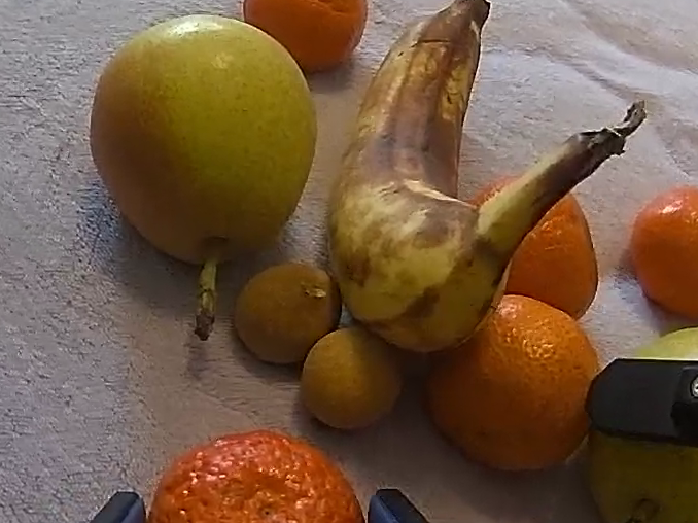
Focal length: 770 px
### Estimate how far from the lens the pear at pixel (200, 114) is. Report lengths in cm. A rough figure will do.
19 cm

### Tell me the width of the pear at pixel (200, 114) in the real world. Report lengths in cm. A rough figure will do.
6 cm

